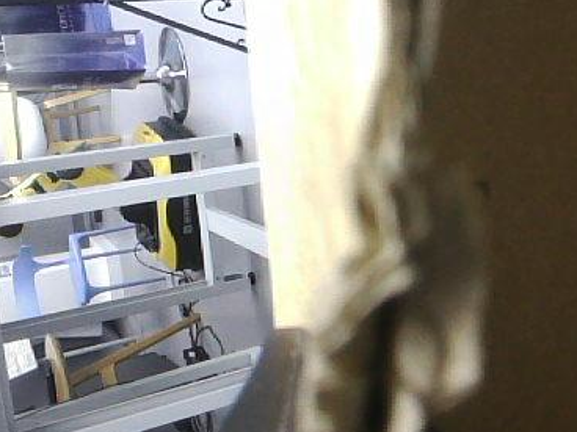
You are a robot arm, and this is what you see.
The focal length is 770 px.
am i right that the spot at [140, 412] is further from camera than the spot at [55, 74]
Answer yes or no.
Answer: No.
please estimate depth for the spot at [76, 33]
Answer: I'd say 3.54 m.
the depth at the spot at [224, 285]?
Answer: Roughly 3.71 m from the viewpoint.
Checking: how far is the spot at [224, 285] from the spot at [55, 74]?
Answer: ~1.25 m
